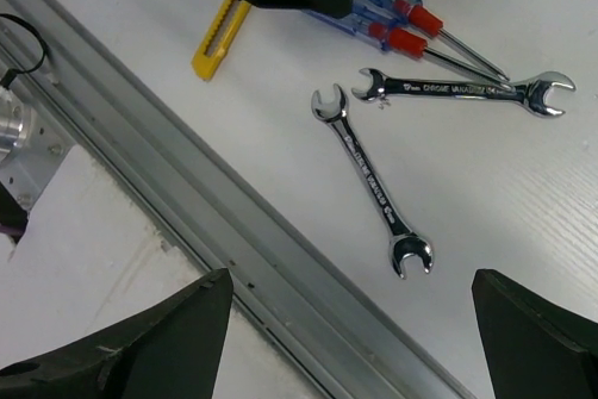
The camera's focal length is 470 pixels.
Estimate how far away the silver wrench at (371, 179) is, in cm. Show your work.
Actual size ≈ 12.7 cm
Endpoints: (332, 103), (411, 255)
Size in the image = √((411 − 332)² + (255 − 103)²) = 171 px
Depth = focal length × actual size ÷ size in the image = 470 × 12.7 ÷ 171 = 34.9 cm
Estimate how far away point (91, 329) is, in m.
0.413
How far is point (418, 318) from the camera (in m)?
0.322
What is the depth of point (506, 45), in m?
0.312
